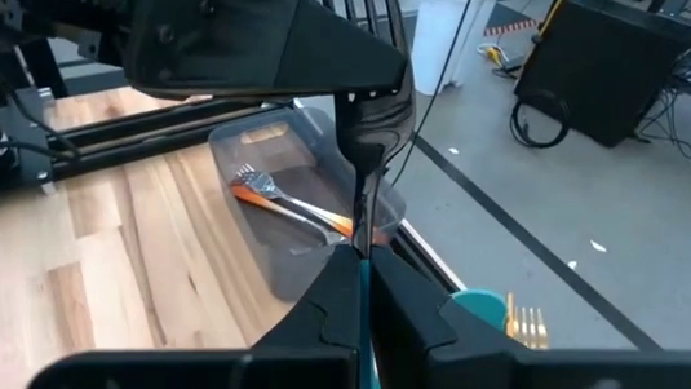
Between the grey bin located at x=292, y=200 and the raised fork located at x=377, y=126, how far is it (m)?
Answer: 0.35 meters
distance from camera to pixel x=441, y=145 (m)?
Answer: 2.04 meters
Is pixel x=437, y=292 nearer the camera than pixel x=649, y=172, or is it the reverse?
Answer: pixel x=437, y=292
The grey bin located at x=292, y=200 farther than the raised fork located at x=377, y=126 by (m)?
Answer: 0.34 meters
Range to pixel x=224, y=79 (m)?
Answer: 0.13 meters
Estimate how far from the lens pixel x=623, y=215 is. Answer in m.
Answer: 1.82 meters
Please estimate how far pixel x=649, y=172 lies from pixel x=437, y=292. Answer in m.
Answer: 2.45 meters
